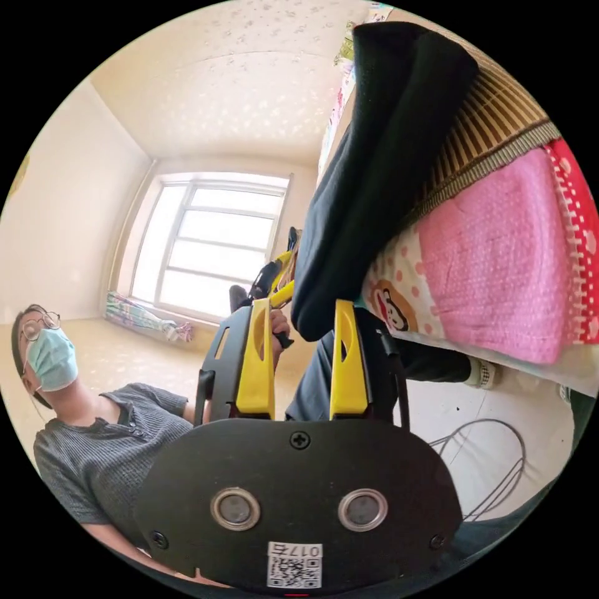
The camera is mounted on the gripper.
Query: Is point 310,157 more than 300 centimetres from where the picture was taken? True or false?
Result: false
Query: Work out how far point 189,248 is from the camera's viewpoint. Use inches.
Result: It's roughly 69 inches from the lens.
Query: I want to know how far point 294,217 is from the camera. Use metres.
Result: Estimated at 1.65 metres.
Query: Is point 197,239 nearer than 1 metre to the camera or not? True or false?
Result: false
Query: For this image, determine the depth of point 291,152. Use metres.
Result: Point 291,152 sits about 1.47 metres away.
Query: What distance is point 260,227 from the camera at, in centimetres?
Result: The depth is 182 centimetres.
